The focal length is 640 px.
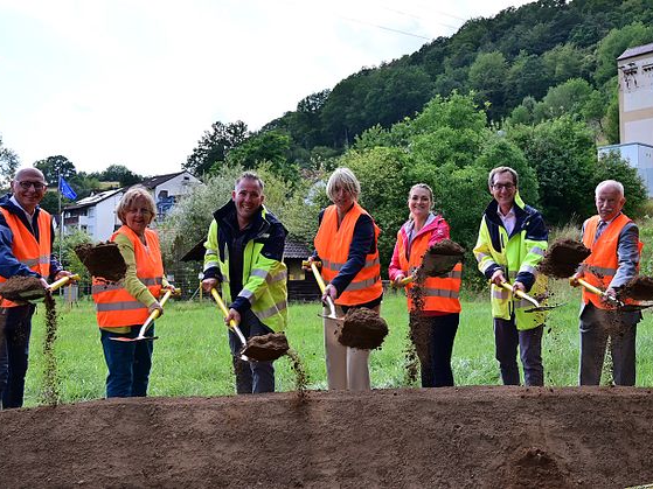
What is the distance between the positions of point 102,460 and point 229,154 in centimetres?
5529

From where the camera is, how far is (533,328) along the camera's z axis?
14.3 feet

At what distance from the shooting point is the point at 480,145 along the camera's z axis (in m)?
28.9

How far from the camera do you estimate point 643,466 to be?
9.40 feet

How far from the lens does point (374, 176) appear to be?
2444 centimetres

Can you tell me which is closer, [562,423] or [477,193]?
[562,423]

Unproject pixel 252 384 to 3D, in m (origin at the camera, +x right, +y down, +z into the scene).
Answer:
(-0.49, 0.94, 4.30)

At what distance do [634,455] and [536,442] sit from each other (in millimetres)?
431

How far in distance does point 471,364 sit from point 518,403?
12.5 feet

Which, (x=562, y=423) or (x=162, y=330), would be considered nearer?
(x=562, y=423)

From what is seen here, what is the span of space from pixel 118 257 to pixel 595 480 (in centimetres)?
299

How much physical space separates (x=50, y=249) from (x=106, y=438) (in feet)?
6.66

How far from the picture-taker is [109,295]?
165 inches

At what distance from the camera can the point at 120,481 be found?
286 cm

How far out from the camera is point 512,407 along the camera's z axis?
324 centimetres

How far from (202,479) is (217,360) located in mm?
5450

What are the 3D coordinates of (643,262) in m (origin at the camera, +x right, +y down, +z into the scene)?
(6.92, 0.38, 14.01)

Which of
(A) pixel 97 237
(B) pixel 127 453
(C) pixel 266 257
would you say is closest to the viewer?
(B) pixel 127 453

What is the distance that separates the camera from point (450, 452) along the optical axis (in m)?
2.97

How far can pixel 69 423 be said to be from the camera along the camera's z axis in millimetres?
3207

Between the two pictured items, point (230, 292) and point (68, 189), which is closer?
point (230, 292)

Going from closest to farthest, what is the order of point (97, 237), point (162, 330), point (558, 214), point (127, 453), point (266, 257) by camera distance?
1. point (127, 453)
2. point (266, 257)
3. point (162, 330)
4. point (558, 214)
5. point (97, 237)

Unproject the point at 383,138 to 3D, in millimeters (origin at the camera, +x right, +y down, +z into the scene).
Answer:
(4331, -8041, 48574)
